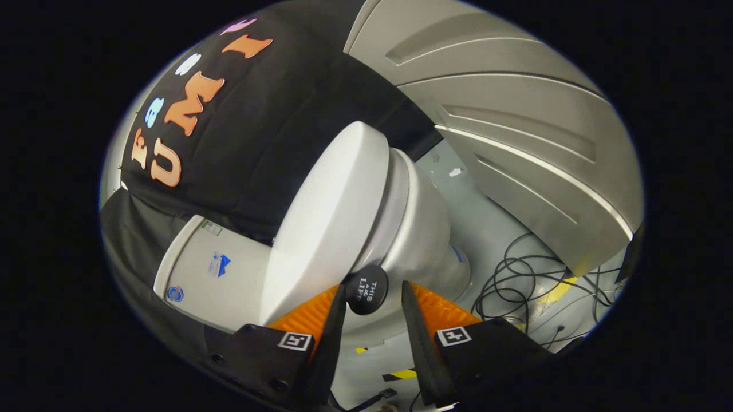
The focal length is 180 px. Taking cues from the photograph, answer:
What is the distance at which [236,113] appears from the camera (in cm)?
68.6

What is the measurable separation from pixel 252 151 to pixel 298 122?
1.167ft

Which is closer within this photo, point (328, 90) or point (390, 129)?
point (328, 90)

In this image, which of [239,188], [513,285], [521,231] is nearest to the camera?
[513,285]

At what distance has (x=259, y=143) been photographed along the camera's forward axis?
0.89m

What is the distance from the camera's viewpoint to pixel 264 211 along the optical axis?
1273 millimetres

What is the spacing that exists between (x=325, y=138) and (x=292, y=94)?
391 millimetres

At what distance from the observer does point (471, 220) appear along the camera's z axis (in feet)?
1.62

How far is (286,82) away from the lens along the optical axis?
67.3cm

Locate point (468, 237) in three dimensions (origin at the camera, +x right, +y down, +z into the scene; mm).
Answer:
(277, 93, 473)

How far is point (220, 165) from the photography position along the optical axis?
874mm

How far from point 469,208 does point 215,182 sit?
1491mm

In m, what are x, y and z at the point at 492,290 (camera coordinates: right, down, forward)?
(0.277, 0.215, 0.315)

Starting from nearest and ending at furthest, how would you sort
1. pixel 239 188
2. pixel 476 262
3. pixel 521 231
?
pixel 521 231
pixel 476 262
pixel 239 188

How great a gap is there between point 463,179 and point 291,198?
1.14 metres

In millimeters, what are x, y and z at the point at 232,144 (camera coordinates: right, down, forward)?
(-856, -455, 814)

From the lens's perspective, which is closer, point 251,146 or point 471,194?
point 471,194

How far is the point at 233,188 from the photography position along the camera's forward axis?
3.385 ft

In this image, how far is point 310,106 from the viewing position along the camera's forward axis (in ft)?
2.74

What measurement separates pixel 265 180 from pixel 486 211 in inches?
49.29

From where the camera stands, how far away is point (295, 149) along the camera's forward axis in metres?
1.01

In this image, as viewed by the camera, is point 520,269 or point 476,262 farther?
point 476,262

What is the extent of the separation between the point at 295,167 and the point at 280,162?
0.11m
